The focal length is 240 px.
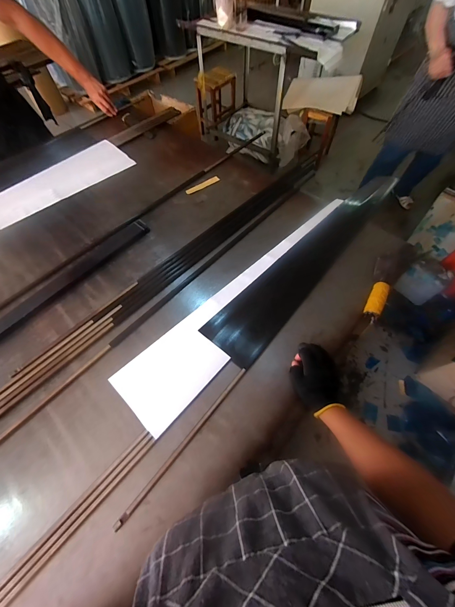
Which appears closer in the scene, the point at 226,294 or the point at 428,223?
the point at 226,294

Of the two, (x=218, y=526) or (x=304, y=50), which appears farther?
(x=304, y=50)

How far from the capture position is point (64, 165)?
96.6 cm

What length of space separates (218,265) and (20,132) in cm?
122.9

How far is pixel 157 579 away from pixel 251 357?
1.353 feet

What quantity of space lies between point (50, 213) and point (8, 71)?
131.6 cm

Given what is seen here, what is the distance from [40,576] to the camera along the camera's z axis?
0.443 m

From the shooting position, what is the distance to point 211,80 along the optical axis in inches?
81.95

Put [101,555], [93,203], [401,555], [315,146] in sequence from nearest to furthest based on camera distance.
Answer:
[401,555] < [101,555] < [93,203] < [315,146]

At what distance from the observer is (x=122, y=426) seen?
557 millimetres

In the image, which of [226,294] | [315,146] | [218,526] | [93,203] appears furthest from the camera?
[315,146]

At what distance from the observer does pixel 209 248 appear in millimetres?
767

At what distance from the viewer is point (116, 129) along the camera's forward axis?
3.749 feet

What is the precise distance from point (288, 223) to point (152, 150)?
0.665 metres

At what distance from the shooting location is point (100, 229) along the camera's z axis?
84.5cm

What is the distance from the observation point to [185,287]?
2.292ft

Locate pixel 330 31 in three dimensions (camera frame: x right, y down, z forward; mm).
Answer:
(596, -1573, 1404)

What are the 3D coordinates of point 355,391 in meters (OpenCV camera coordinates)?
(0.661, 0.453, 1.253)

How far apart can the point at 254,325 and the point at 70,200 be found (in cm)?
82.0

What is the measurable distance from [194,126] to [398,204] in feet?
4.793

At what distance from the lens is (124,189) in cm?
93.8

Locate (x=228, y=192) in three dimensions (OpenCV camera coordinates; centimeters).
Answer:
(0.5, -40.5, 88.9)

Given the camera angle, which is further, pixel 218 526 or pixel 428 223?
pixel 428 223
